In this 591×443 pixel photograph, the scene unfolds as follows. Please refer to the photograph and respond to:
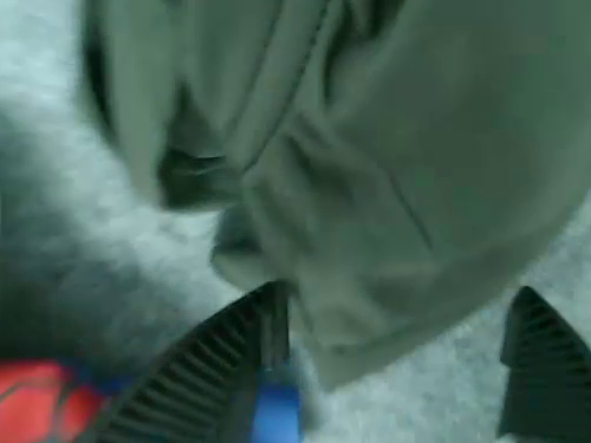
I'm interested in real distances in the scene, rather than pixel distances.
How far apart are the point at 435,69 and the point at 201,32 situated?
5.9 centimetres

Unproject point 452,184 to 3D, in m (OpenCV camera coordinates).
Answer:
(0.041, -0.010, 0.139)

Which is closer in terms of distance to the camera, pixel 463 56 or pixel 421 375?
pixel 463 56

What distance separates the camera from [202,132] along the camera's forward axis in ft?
0.464

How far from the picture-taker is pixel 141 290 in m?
0.170

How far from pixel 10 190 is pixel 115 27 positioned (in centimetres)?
5.8

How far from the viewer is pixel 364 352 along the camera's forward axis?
158 millimetres

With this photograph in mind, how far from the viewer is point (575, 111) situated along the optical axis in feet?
0.425

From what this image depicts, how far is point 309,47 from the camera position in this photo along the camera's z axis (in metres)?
0.131

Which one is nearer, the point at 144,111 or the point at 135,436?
the point at 135,436

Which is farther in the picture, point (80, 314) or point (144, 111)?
point (80, 314)

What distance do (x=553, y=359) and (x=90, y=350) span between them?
0.141 m

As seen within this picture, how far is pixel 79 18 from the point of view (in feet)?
0.470

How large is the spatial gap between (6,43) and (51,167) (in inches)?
1.38

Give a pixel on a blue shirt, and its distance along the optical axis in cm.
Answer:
[279, 442], 15.9 cm

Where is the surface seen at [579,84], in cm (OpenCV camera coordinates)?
(7.0, -3.4, 12.8)

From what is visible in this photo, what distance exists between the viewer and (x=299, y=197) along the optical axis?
0.144 meters

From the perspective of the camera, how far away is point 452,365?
176mm
